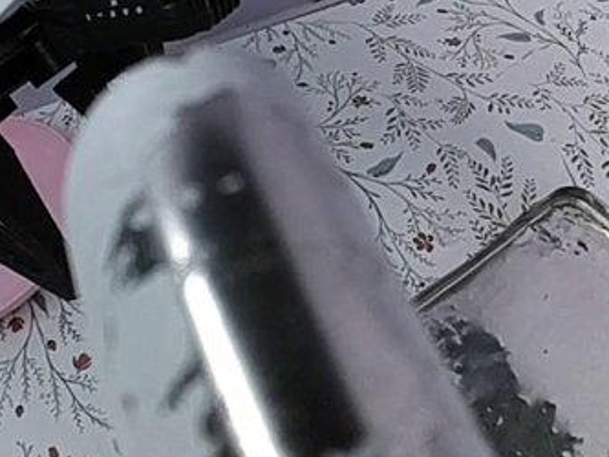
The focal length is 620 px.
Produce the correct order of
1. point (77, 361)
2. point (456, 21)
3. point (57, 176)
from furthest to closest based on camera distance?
point (456, 21), point (57, 176), point (77, 361)

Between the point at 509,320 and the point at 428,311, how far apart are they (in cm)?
4.9

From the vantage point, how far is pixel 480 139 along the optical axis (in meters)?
0.447

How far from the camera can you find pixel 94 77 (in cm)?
27.5

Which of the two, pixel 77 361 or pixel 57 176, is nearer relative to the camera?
pixel 77 361

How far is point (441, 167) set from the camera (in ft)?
1.421

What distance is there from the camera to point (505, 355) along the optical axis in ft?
1.128

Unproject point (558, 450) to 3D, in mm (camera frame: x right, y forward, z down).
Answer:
(138, 307, 122)

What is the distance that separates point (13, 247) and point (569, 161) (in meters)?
0.374

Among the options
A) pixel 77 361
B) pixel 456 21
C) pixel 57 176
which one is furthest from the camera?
pixel 456 21

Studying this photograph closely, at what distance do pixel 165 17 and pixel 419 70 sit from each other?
1.165ft

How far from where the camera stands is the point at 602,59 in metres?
0.496

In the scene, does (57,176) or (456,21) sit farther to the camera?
(456,21)

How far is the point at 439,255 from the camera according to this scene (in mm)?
391

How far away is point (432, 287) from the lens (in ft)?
1.225

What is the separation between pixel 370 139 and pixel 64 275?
28.2 centimetres

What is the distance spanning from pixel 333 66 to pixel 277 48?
56 mm

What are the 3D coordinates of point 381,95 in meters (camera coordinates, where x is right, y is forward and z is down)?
(0.061, 0.481, -0.103)

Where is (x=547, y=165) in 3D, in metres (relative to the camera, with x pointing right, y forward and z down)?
(0.177, 0.429, -0.042)

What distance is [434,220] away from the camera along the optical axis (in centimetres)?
40.8

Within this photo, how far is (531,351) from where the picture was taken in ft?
1.126

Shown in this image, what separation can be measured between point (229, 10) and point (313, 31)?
36.7 centimetres
